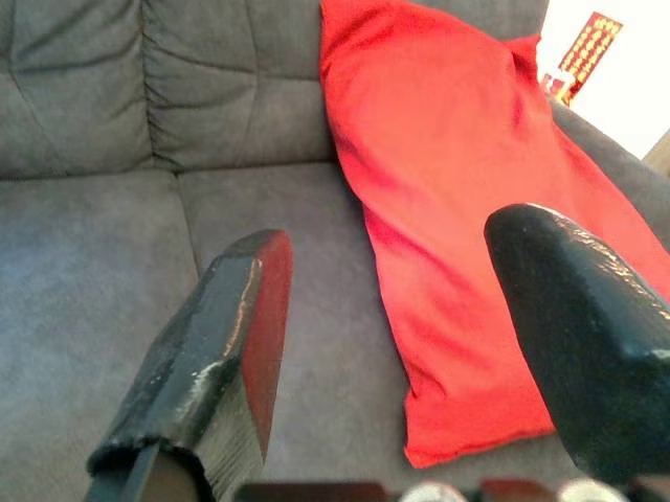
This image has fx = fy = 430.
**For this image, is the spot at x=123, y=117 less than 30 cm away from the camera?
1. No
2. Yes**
1

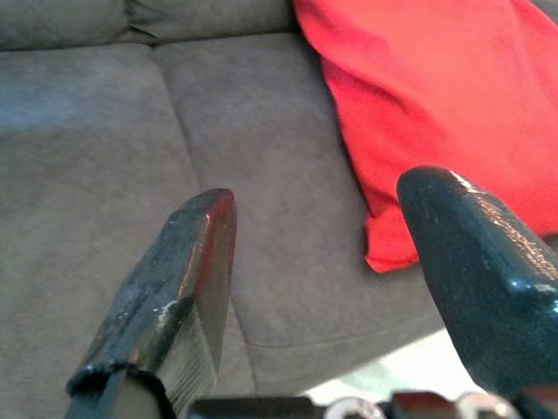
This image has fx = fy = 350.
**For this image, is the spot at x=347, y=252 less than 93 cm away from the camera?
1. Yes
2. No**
1

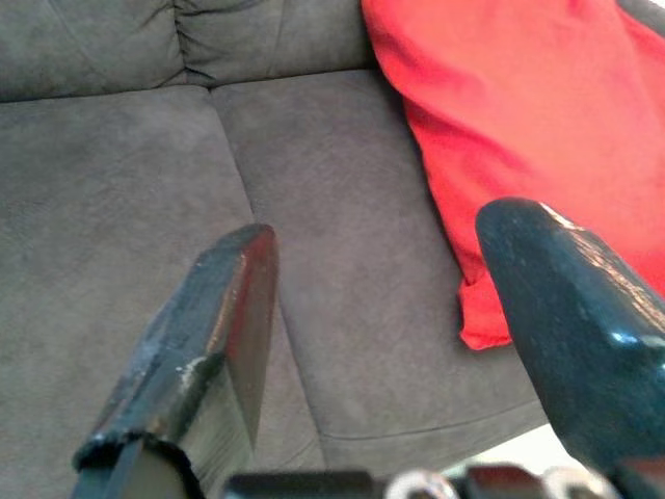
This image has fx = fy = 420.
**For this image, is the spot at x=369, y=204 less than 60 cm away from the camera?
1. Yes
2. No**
1

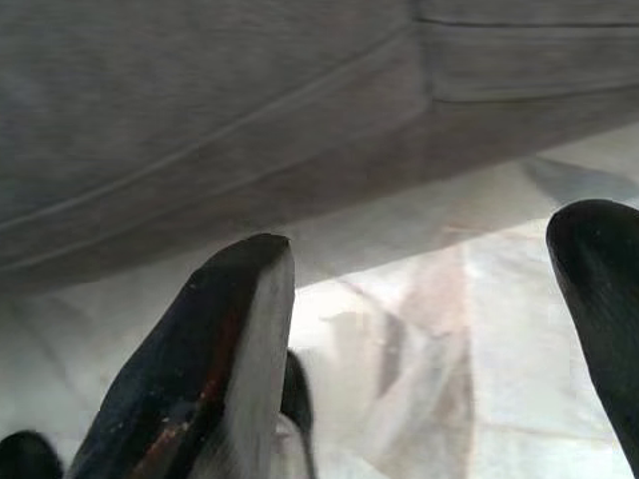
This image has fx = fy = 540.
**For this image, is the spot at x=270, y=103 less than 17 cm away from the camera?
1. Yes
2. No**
2

